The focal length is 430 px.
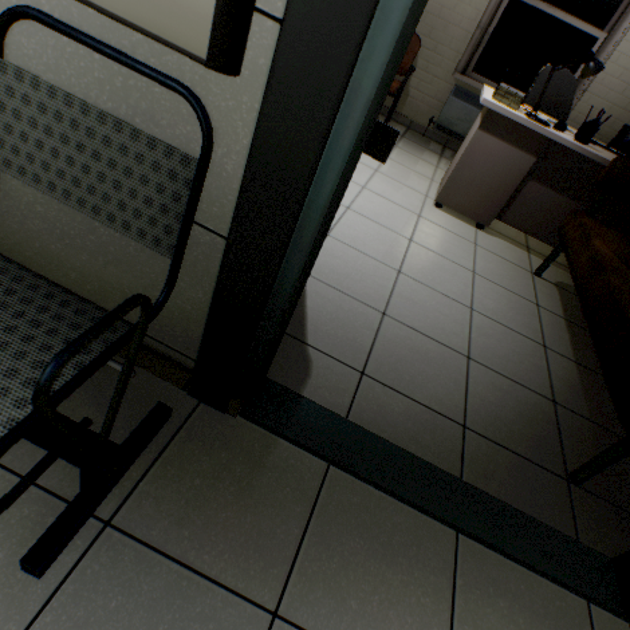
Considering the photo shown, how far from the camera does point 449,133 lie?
17.2 ft

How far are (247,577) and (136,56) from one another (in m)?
1.30

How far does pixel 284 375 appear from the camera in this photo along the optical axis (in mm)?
1712

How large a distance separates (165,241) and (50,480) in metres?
0.72

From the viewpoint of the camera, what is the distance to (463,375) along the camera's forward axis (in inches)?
83.6

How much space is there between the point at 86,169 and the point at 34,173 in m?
0.15

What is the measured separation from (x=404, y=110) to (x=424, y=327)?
4.04m

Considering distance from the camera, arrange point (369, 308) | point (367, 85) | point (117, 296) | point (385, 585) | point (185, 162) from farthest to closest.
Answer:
point (369, 308) → point (117, 296) → point (385, 585) → point (185, 162) → point (367, 85)

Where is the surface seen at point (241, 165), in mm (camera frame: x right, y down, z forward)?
(-167, -343, 1004)

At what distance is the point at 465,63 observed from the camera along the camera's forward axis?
4933 millimetres

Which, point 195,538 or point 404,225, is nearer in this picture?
point 195,538

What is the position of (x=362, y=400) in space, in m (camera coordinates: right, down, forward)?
(0.20, 0.36, 1.76)

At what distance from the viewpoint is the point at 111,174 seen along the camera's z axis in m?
1.01

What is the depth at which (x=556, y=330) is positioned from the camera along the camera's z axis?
2.85 m

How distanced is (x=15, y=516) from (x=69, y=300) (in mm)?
565

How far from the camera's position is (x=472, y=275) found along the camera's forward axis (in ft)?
9.86

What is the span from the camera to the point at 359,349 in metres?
2.00

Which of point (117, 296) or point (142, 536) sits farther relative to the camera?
point (117, 296)

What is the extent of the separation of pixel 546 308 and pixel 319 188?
263cm

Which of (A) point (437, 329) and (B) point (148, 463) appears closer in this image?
(B) point (148, 463)

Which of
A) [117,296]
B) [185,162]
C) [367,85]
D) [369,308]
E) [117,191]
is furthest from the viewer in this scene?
[369,308]

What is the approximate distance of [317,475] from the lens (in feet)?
4.70

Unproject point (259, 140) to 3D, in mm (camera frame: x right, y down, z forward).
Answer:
(-118, -372, 932)
